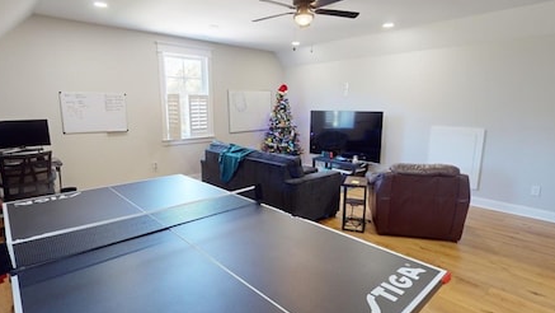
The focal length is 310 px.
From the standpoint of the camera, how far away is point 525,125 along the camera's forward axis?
14.2ft

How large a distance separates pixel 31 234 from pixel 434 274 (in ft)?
6.59

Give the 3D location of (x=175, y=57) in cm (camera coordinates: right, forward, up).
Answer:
(-182, 544, 176)

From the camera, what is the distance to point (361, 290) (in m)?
1.16

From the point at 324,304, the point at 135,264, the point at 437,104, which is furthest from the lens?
the point at 437,104

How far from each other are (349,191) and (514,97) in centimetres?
265

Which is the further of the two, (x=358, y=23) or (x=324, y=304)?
(x=358, y=23)

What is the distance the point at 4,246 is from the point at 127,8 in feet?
11.1

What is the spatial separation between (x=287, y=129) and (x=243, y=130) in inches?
37.8

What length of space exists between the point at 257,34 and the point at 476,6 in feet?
10.1

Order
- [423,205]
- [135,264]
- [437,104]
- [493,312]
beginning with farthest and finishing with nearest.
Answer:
[437,104] > [423,205] > [493,312] > [135,264]

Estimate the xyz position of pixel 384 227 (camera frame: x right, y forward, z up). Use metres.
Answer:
(1.24, 3.64, -0.83)

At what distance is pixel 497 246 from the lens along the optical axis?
11.3ft

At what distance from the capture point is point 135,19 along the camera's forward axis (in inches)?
166

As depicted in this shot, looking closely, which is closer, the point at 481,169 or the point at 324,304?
the point at 324,304

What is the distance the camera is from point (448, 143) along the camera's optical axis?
4995 mm

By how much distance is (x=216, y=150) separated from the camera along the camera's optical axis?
4698 millimetres

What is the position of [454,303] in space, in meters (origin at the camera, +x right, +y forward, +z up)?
(1.39, 2.46, -1.16)

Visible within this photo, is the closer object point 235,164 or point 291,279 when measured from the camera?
point 291,279

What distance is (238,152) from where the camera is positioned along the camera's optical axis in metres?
4.25

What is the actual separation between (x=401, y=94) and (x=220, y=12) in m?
3.42

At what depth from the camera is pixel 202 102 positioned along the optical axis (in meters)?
5.86

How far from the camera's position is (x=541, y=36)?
408cm
